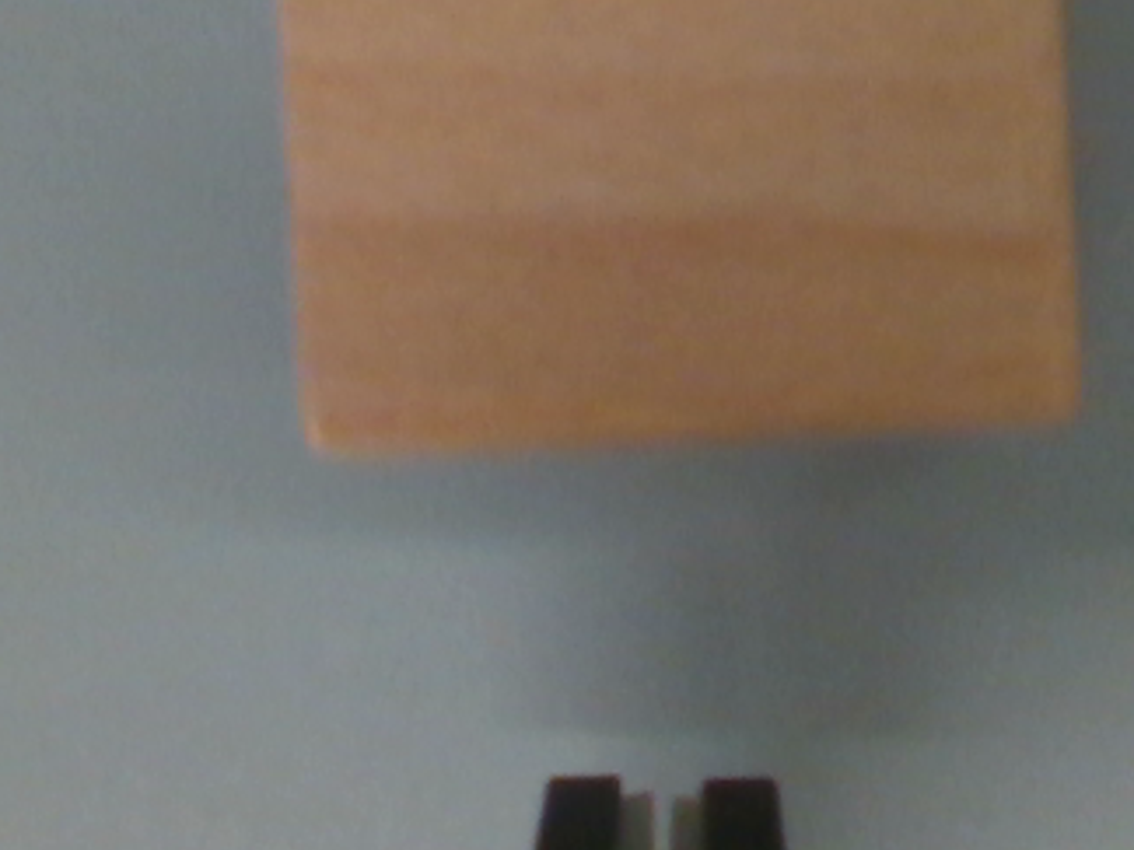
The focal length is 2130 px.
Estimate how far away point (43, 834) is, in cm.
16.2
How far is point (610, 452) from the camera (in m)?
0.16
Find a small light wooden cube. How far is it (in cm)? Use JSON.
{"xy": [673, 61], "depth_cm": 11.7}
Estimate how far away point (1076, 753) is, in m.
0.16
